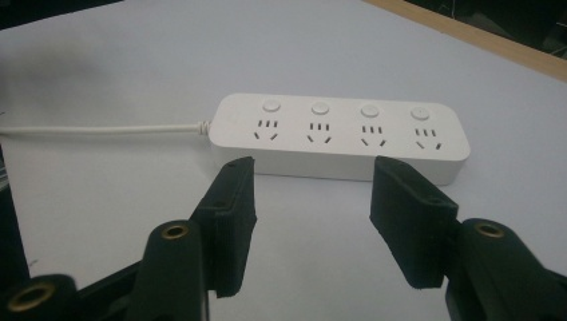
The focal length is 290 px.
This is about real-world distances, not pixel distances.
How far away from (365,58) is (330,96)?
0.300ft

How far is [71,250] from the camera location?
199 millimetres

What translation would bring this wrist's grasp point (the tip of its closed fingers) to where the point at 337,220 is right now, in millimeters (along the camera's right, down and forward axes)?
(31, 38, 102)

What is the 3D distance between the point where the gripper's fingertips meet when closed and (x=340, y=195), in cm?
12.2

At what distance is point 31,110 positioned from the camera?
0.299 metres

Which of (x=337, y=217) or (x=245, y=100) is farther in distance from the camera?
(x=245, y=100)

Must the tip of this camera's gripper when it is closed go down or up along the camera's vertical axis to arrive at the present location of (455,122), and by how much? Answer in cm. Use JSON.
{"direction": "up", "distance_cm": 3.7}

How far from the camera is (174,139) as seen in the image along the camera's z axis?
269mm

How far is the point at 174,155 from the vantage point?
10.09 inches

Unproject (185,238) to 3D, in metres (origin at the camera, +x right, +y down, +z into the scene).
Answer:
(-0.022, 0.018, 0.065)

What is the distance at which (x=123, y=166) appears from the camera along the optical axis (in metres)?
0.248

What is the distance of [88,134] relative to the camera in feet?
0.900

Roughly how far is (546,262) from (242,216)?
224 mm

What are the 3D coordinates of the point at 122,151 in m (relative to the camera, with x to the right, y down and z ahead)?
(-0.144, -0.008, 0.260)

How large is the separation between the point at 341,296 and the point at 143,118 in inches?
9.59

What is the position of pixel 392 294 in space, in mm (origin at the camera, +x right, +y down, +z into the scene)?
(68, 84, 180)

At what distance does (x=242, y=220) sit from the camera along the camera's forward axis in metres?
0.080

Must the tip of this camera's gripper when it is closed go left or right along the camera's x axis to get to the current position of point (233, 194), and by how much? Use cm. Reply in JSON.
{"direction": "left", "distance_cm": 2.2}

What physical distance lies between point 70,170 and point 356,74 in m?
0.301

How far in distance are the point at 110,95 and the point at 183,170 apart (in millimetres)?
149

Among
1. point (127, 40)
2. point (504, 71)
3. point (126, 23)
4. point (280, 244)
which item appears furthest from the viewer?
point (126, 23)

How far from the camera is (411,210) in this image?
76 mm

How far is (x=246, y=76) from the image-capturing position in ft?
1.096

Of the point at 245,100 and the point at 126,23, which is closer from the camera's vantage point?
the point at 245,100

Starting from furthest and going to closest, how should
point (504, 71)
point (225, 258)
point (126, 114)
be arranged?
point (504, 71) > point (126, 114) > point (225, 258)

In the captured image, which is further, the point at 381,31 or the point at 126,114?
the point at 381,31

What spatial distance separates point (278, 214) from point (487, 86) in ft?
0.914
